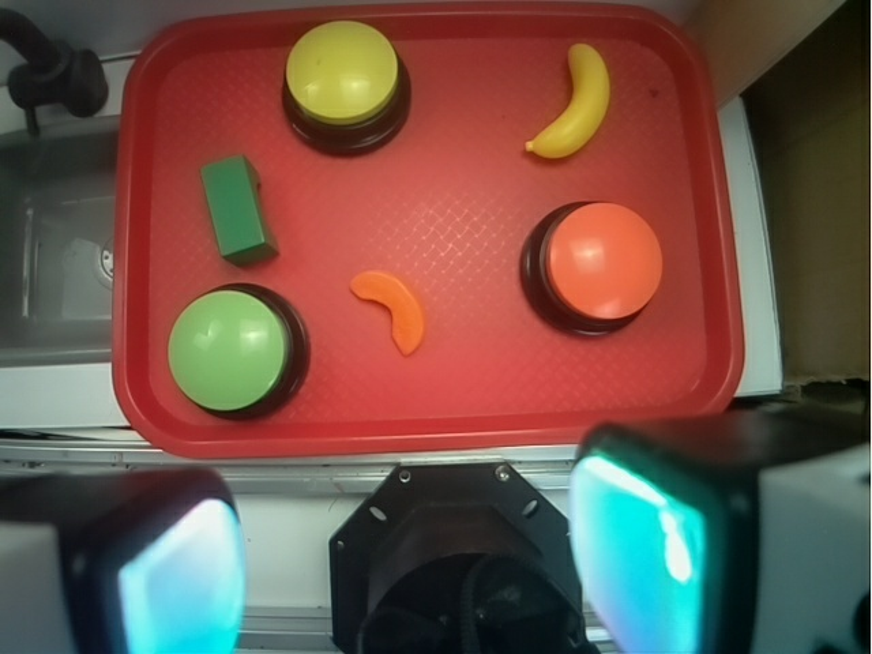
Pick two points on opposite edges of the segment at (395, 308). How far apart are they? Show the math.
Actual span ≈ 5.8 cm
Opposite edges: (365, 271), (422, 341)
Apparent span = √((422 - 365)² + (341 - 271)²) = 90 px
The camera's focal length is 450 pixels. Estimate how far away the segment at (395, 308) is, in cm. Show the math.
Depth = focal length × actual span / apparent span = 450 × 5.8 / 90 = 29.0 cm
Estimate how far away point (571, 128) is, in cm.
29.0
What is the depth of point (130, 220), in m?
0.29
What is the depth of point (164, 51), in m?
0.30
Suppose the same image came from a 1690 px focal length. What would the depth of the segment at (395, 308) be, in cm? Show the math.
Depth = focal length × actual span / apparent span = 1690 × 5.8 / 90 = 108.9 cm
